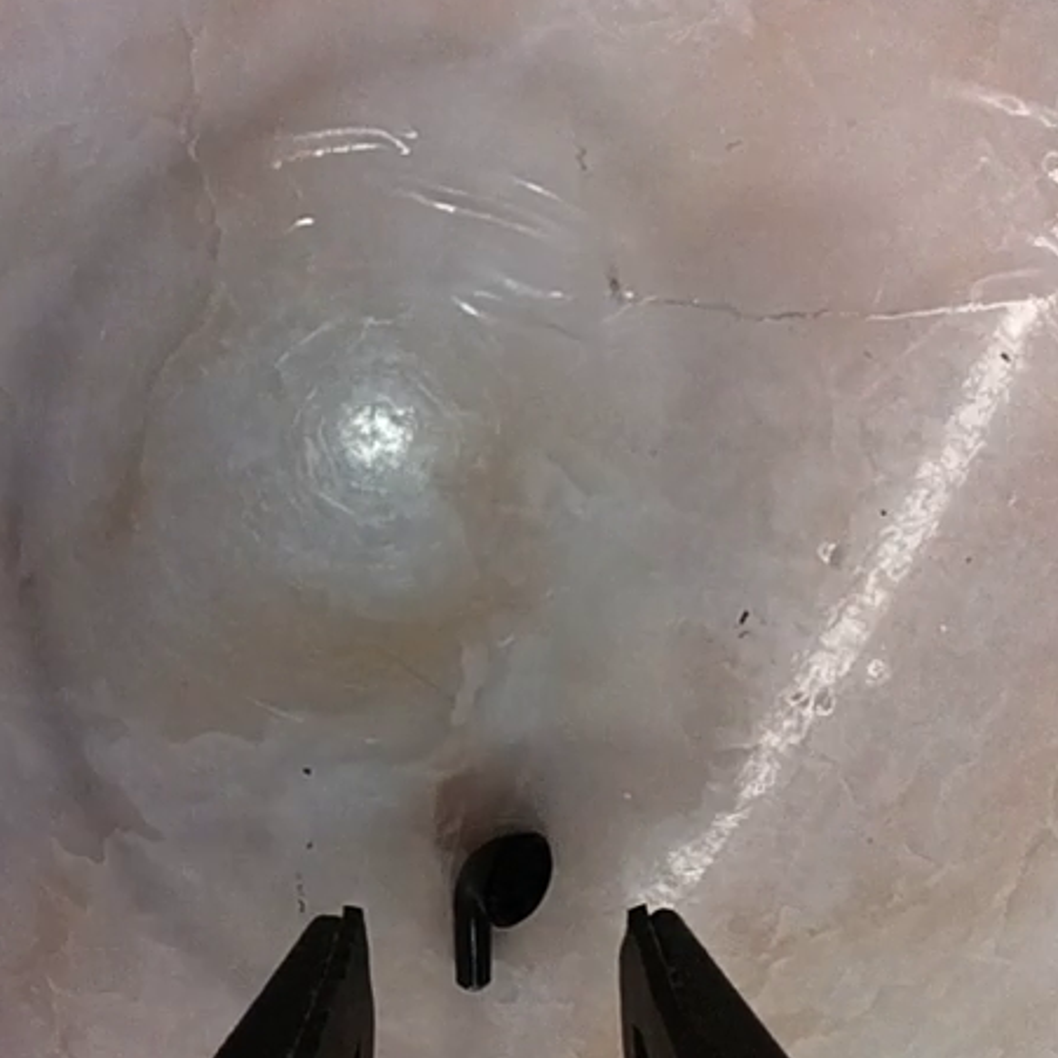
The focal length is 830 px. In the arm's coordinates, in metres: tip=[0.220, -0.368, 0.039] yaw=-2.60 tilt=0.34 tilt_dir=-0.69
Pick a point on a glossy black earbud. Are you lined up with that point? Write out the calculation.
Glossy black earbud: at (505, 878)
Spot straight below the gripper: (514, 835)
Gap right in the image ≈ -0.001 m
Gap up in the image ≈ -0.008 m
Image right, in the arm's axes = (cos(yaw), sin(yaw)) = (cos(-2.60), sin(-2.60)) = (-0.857, -0.516)
Image up, in the arm's axes = (-sin(yaw), cos(yaw)) = (0.516, -0.857)
Move = gap right * image right + gap up * image up = -0.001 * (-0.857, -0.516) + (-0.008) * (0.516, -0.857) = (-0.003, 0.007) m
Target = tip + move = (0.220, -0.368) + (-0.003, 0.007) = (0.217, -0.361) m
Length of the move = sqrt((-0.003)^2 + 0.007^2) = 0.008 m
Lined up (within 0.02 m)? 0.008 < 0.02, so yes
